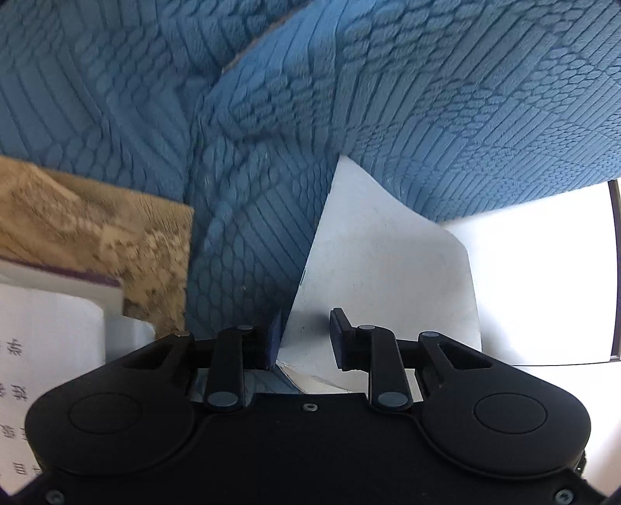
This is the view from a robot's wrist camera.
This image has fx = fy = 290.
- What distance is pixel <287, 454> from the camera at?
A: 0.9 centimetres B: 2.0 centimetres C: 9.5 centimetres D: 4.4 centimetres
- D
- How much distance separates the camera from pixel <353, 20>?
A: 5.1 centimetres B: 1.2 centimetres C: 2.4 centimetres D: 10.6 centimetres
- D
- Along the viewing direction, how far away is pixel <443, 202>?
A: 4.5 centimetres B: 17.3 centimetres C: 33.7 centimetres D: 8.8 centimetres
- C
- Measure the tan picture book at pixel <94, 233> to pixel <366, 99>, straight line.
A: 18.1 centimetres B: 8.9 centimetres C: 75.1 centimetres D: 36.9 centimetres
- A
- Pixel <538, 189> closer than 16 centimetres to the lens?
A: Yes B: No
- B
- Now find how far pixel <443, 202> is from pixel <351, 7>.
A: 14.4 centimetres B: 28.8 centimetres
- B
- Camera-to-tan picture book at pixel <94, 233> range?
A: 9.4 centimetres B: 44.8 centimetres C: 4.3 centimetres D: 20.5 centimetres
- A
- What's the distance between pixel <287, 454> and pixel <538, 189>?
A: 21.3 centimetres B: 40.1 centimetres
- B
